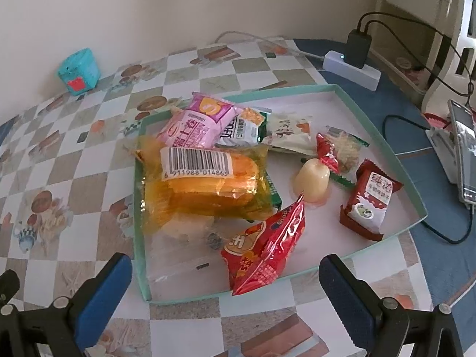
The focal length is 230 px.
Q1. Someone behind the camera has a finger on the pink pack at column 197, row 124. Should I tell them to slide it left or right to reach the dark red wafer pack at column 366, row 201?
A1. right

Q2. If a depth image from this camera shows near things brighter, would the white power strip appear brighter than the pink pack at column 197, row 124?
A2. no

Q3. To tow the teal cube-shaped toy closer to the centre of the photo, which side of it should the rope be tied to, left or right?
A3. right

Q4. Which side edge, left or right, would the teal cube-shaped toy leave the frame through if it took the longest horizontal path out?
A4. right

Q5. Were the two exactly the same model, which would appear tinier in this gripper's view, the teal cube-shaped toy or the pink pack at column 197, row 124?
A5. the teal cube-shaped toy

